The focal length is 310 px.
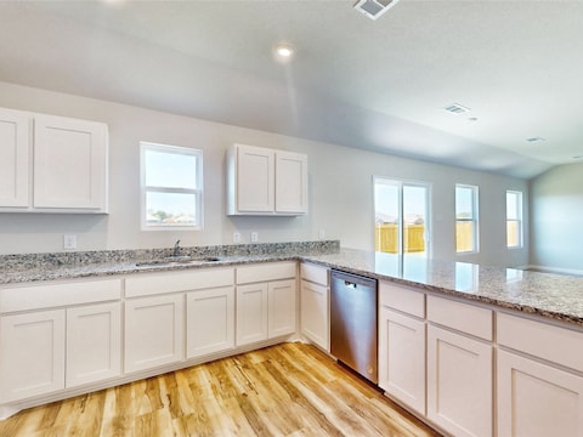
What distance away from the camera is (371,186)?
4535 millimetres

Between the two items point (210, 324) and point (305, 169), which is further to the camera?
point (305, 169)

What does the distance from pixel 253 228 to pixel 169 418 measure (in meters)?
1.94

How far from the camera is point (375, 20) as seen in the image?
193 cm

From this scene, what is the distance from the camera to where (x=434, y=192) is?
539 cm

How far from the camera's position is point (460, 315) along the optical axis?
1.54 metres

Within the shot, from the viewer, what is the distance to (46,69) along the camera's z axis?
2556 mm

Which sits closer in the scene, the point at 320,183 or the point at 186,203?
the point at 186,203

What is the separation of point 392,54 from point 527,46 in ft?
3.29

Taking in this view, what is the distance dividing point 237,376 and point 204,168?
80.9 inches

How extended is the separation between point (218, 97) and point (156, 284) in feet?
5.83

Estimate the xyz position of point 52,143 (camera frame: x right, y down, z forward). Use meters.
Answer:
(-1.76, -0.56, 2.52)

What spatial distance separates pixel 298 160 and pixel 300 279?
1.33 m

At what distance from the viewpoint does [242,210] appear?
3.24 m

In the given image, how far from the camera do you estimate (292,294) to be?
3157mm

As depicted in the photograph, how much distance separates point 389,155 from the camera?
15.6 ft

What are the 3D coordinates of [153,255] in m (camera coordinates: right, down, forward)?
(-1.29, 0.36, 3.11)

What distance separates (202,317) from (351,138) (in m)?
2.81

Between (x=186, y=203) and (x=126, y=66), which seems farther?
(x=186, y=203)

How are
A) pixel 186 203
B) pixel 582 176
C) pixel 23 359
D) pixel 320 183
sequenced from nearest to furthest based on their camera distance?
1. pixel 23 359
2. pixel 186 203
3. pixel 320 183
4. pixel 582 176

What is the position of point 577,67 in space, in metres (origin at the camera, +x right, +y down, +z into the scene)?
(2.45, -1.30, 2.34)

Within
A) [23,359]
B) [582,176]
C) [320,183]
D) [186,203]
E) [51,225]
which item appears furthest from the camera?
[582,176]

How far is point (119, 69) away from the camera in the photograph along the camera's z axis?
2.59 meters
